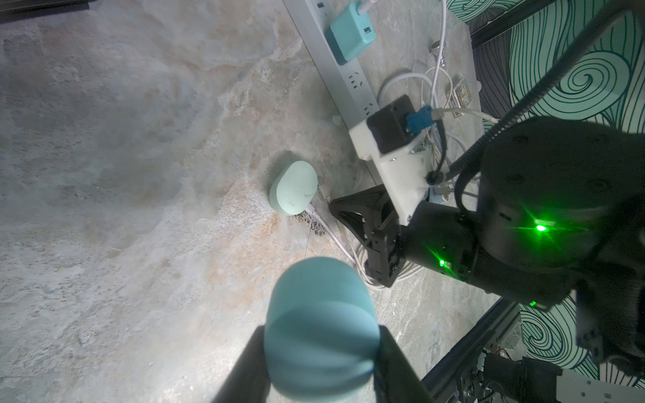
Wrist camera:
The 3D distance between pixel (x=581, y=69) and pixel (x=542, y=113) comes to 100 millimetres.
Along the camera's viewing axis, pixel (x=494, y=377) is 434 millimetres out.
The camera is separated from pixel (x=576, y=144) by 119 millimetres.
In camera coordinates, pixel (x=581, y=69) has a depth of 533 millimetres.
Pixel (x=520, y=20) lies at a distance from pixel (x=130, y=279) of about 961 millimetres.
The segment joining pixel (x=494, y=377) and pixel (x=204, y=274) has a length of 558 millimetres.
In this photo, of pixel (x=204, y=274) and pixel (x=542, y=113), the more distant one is pixel (x=542, y=113).
